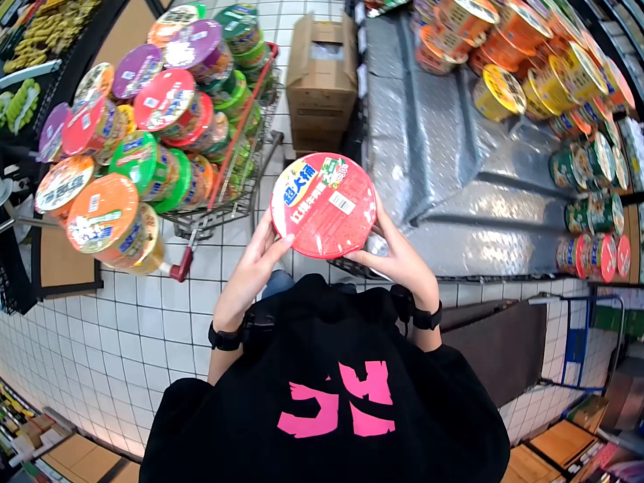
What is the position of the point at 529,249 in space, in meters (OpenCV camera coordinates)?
(0.665, 0.033, 0.681)

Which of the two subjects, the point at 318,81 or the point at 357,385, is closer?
the point at 357,385

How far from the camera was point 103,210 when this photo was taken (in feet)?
1.08

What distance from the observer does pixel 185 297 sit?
1471mm

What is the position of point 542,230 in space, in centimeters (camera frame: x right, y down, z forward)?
(73.4, -2.6, 67.7)

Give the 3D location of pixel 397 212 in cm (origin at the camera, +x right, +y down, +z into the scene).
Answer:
(18.4, -7.0, 63.9)

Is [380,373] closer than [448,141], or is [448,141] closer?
[380,373]

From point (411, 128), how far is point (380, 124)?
0.278 ft

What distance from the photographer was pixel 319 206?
1.236 feet

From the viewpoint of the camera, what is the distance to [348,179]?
0.38 metres

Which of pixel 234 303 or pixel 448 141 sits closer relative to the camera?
pixel 234 303

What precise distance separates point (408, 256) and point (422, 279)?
0.04 metres

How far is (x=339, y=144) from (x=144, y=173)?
91.0 cm

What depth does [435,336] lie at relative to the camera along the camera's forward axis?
0.39 m

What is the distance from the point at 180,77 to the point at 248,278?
442 millimetres

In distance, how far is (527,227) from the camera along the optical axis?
0.67 meters

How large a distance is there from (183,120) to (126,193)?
19.8 centimetres

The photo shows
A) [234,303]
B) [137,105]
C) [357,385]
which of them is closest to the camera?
[357,385]

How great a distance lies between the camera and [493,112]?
56.4 centimetres

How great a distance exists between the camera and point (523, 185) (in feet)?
2.04

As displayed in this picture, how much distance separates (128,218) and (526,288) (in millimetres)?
2296

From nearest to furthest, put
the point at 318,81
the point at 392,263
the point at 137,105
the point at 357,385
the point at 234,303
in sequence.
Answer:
the point at 357,385
the point at 234,303
the point at 392,263
the point at 137,105
the point at 318,81

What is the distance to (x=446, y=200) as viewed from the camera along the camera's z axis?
2.038 ft
